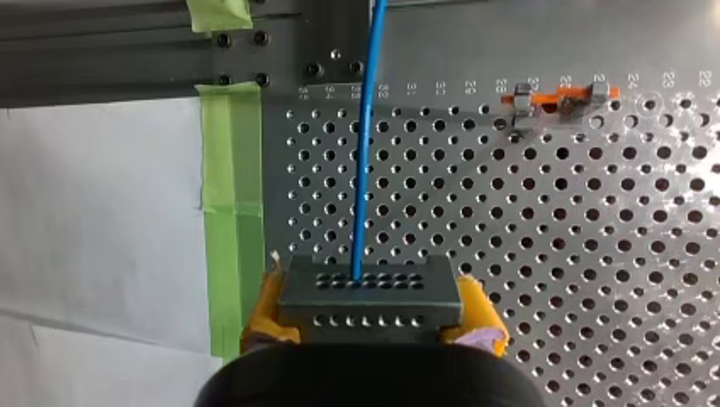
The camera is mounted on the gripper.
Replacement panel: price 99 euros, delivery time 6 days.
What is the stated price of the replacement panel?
The stated price of the replacement panel is 99 euros.
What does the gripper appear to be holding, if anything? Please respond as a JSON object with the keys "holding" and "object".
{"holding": true, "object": "grey block with rows of holes"}
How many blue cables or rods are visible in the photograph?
Only one
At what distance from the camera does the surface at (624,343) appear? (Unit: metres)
0.34 meters
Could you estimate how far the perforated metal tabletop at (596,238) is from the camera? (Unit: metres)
0.34 meters
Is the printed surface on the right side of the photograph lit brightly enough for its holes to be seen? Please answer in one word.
Yes
